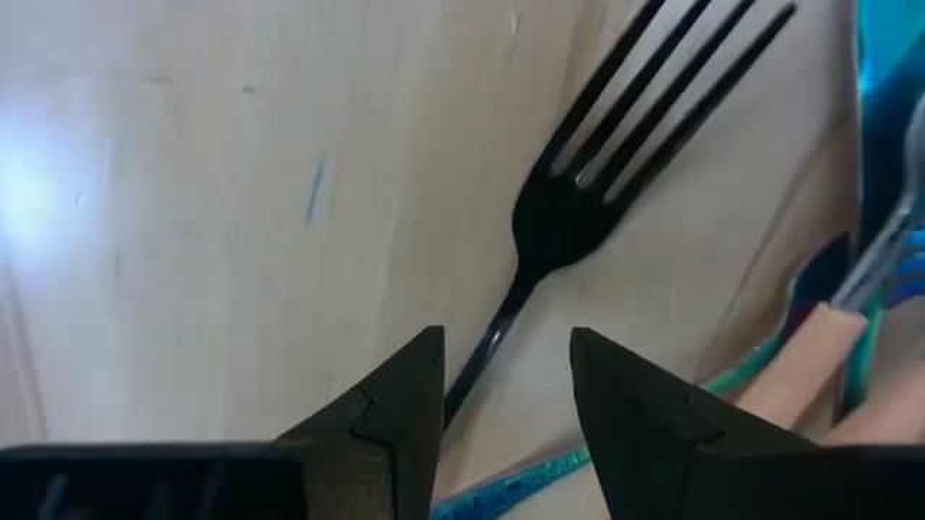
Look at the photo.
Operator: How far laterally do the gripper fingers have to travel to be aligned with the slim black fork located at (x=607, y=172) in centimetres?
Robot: Right by 2.3cm
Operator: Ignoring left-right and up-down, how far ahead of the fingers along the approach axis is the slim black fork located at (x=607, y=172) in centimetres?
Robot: 1.4cm
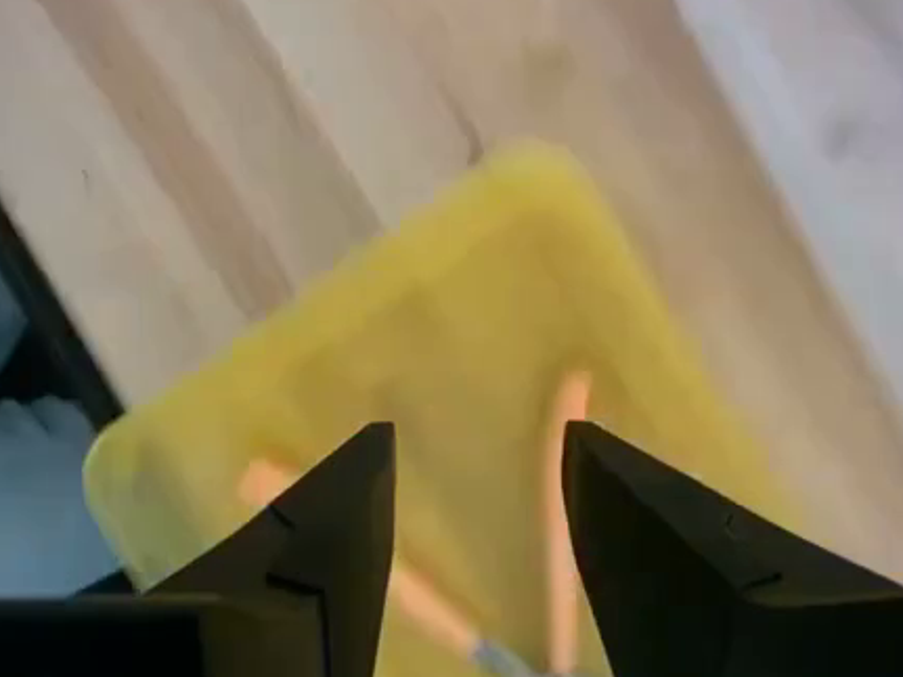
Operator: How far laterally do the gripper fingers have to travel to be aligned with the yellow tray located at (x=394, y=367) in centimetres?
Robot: Left by 2.4cm
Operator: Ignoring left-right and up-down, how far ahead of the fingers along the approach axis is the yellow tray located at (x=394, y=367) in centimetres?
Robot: 14.3cm
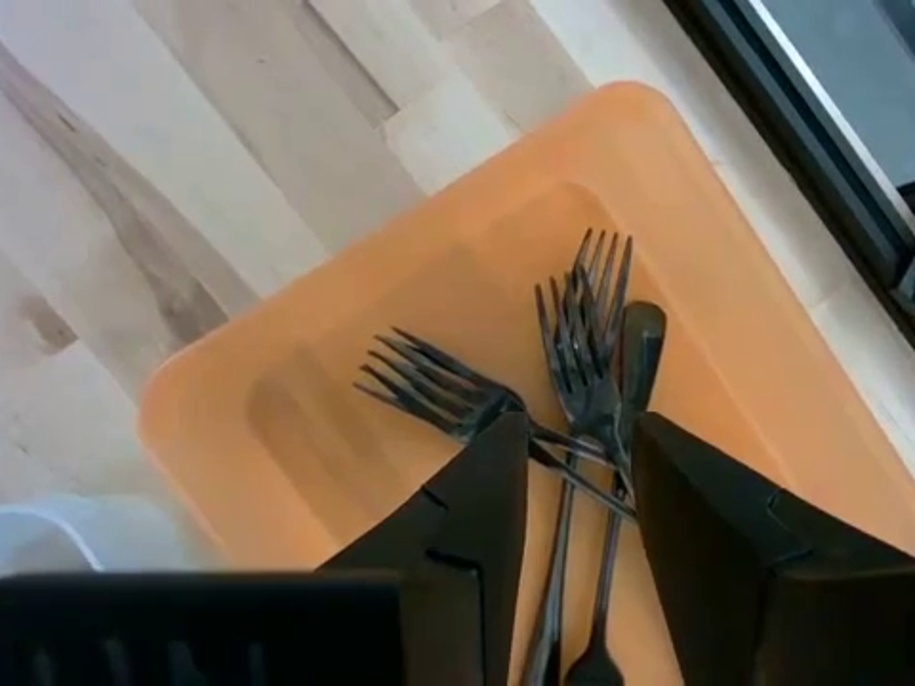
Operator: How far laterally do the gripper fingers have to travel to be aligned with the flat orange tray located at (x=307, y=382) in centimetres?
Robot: Left by 9.6cm
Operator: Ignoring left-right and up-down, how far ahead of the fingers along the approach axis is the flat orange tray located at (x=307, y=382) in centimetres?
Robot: 11.8cm
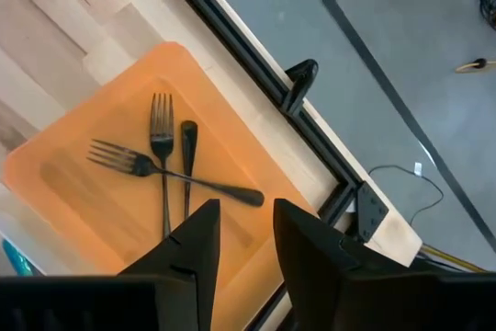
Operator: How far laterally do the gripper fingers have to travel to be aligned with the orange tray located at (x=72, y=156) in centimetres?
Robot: Left by 16.4cm
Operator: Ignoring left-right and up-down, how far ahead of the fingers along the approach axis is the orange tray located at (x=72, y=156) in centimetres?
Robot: 18.6cm
